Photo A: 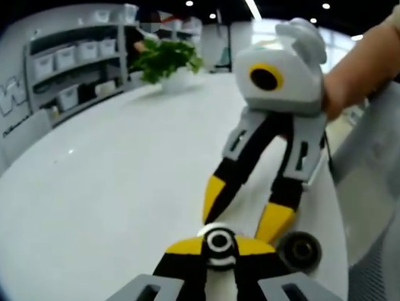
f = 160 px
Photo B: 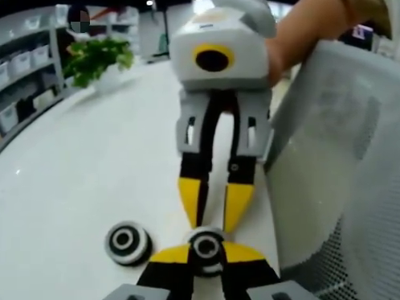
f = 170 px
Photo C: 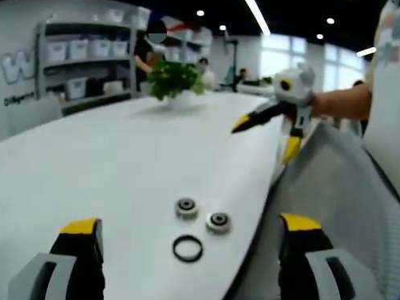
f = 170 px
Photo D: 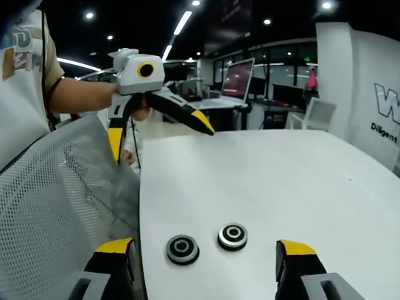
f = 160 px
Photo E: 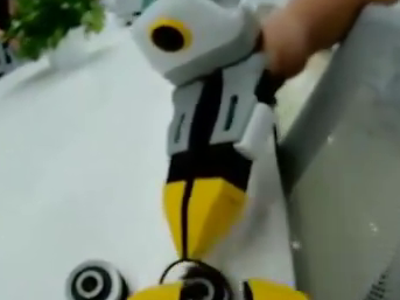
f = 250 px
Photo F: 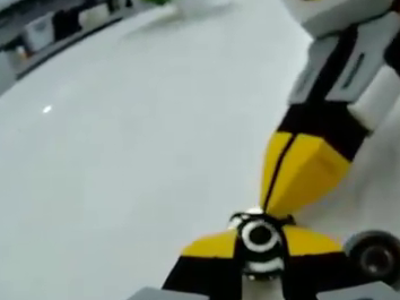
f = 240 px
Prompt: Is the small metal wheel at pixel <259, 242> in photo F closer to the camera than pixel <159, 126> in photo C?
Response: Yes

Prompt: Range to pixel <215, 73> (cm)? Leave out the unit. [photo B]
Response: 11.9

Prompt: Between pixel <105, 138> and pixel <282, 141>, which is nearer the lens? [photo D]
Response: pixel <105, 138>

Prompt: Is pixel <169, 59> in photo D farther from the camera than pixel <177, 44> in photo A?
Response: Yes

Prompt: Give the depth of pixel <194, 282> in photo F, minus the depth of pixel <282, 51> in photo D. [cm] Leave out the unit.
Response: -262.0

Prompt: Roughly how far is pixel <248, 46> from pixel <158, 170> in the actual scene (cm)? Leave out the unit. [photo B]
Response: 18.3

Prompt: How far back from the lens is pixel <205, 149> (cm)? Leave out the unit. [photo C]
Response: 53.8

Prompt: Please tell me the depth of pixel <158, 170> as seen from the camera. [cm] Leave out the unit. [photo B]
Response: 22.4

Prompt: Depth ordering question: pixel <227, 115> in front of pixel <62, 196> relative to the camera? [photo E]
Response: Yes

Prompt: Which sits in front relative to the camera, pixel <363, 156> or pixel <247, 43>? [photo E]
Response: pixel <247, 43>

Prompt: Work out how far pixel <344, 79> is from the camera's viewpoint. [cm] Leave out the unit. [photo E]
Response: 20.8

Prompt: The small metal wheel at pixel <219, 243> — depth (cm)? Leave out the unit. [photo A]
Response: 11.7

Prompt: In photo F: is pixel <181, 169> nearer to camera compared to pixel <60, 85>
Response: Yes

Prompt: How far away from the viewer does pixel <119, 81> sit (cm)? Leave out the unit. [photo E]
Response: 50.9

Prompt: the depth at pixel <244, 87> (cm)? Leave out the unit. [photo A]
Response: 13.0

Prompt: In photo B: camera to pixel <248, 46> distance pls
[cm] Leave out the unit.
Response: 9.4

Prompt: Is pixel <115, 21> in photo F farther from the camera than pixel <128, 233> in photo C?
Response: Yes

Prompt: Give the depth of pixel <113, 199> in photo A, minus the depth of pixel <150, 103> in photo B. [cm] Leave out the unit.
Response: -26.3

